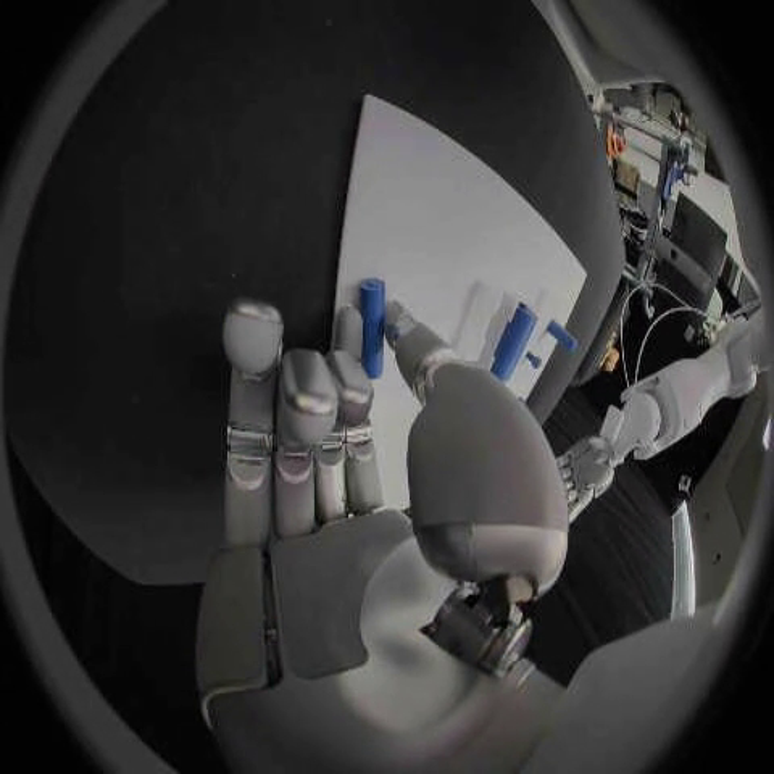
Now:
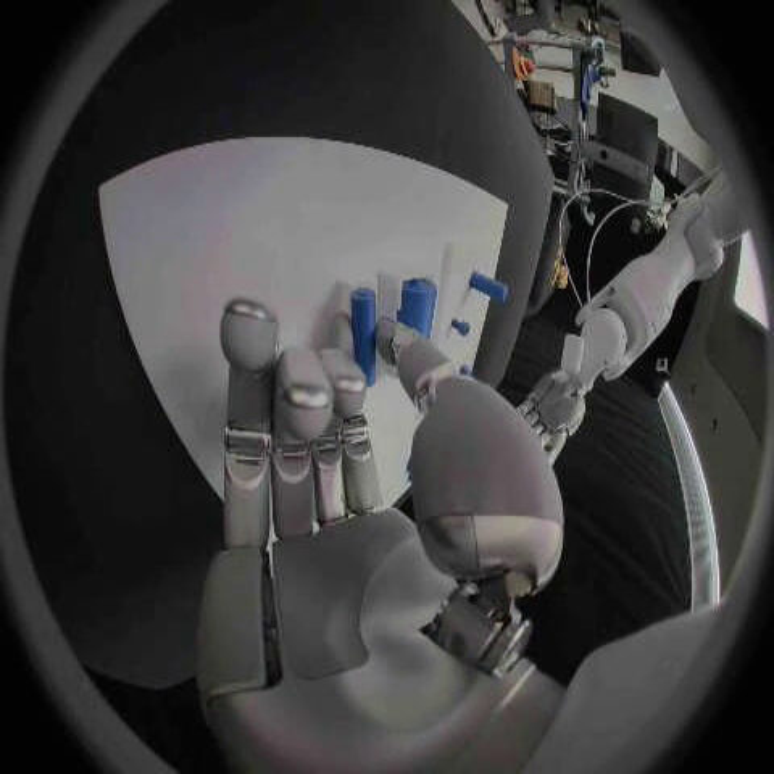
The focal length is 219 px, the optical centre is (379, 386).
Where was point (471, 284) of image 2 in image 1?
[548, 329]
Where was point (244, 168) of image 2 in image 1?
[455, 165]
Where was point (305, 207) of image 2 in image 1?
[479, 215]
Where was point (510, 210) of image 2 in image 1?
[588, 277]
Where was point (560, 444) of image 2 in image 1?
[585, 500]
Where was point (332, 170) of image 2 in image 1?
[499, 199]
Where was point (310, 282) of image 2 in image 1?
[464, 269]
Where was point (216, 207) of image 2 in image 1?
[433, 178]
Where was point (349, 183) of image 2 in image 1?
[504, 213]
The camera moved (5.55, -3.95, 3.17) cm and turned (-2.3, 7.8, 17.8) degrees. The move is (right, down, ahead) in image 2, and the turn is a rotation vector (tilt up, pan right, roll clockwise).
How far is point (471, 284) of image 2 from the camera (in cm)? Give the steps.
Match in image 1: (548, 329)
Lens distortion: too large to triangulate
Depth by eye ≈ 22.2 cm
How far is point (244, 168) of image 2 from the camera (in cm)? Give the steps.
Match in image 1: (455, 165)
Lens distortion: too large to triangulate
Depth by eye ≈ 6.6 cm
